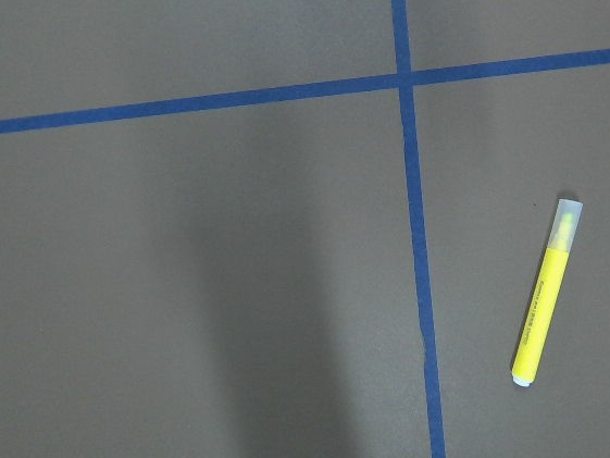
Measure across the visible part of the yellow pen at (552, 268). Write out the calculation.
Actual span ~ 13.4 cm
Edge pixels: (519, 385), (572, 200)
Span in the image = sqrt((572 - 519)**2 + (385 - 200)**2) = 192 px
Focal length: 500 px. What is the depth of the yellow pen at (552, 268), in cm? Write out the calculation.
Distance = focal length * actual span / span in the image = 500 * 13.4 / 192 = 34.9 cm
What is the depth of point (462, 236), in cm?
35.9
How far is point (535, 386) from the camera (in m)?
0.36
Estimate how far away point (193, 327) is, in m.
0.38
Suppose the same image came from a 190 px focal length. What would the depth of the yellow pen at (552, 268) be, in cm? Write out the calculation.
Distance = focal length * actual span / span in the image = 190 * 13.4 / 192 = 13.3 cm
